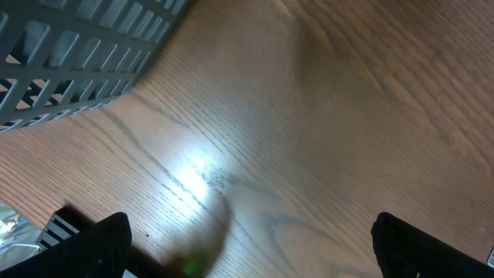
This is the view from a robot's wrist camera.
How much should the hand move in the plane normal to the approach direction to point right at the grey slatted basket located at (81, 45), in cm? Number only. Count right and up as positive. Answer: -11.2, 5.5
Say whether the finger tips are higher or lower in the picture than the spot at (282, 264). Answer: higher
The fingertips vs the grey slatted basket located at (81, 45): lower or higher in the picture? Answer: lower
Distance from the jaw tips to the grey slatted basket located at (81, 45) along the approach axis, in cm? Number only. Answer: 10.6
